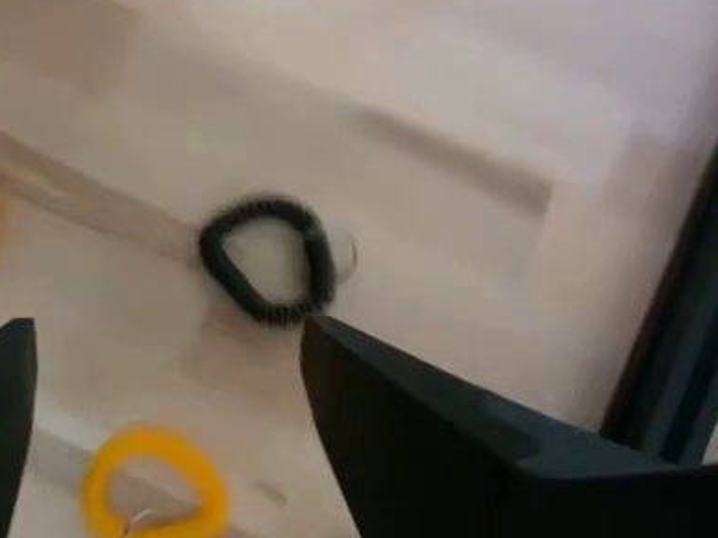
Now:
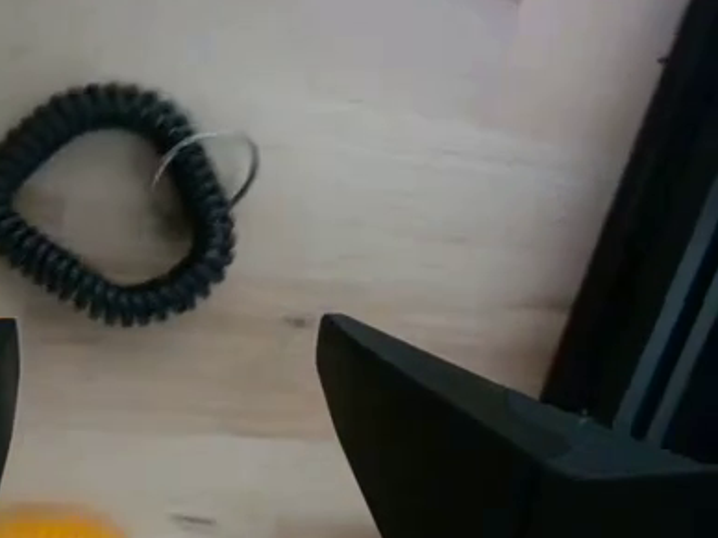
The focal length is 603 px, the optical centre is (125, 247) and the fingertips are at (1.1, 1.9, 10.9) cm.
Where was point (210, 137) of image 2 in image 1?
[331, 236]
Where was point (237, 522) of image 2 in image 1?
[304, 509]
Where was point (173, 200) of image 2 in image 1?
[305, 266]
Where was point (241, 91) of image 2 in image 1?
[353, 220]
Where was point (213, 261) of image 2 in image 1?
[319, 303]
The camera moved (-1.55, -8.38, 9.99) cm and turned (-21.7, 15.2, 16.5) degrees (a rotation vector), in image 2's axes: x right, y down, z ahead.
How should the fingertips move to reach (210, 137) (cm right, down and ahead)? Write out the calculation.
Same point in image 1: (331, 236)
Lens distortion: small
Corrected for the turn = (331, 236) rotated by (21.7, -15.2, -16.5) degrees = (129, -36)
Parallax in y = -36 - 137 = -173 px
Pixels from centre = -36 - 247 = -283 px
Depth = (focal length * move down - pixels from centre * move ahead) / parallax = (603 * (-8.38) - (-283) * 9.99) / (-173) = (-5053.14 - (-2827.17)) / (-173) = -2225.97 / (-173) = 12.9 cm
Right of the camera = (x - centre x) * depth / focal length = (210 - 125) * 12.9 / 603 = 1.8 cm
Down from the camera = (y - centre y) * depth / focal length = (137 - 247) * 12.9 / 603 = -2.4 cm
Offset = (right, down, depth) - fingertips = (1.8, -2.4, 12.9) - (1.1, 1.9, 10.9) = (0.7, -4.3, 2.0) cm
Between the fingers? no
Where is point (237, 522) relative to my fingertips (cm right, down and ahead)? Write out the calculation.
Same point in image 1: (304, 509)
Lens distortion: small
Corrected for the turn = (304, 509) rotated by (21.7, -15.2, -16.5) degrees = (161, 230)
Parallax in y = 230 - 522 = -292 px
Pixels from centre = 230 - 247 = -17 px
Depth = (focal length * move down - pixels from centre * move ahead) / parallax = (603 * (-8.38) - (-17) * 9.99) / (-292) = (-5053.14 - (-169.83)) / (-292) = -4883.31 / (-292) = 16.7 cm
Right of the camera = (x - centre x) * depth / focal length = (237 - 125) * 16.7 / 603 = 3.1 cm
Down from the camera = (y - centre y) * depth / focal length = (522 - 247) * 16.7 / 603 = 7.6 cm
Offset = (right, down, depth) - fingertips = (3.1, 7.6, 16.7) - (1.1, 1.9, 10.9) = (2.0, 5.7, 5.8) cm
Between the fingers? no
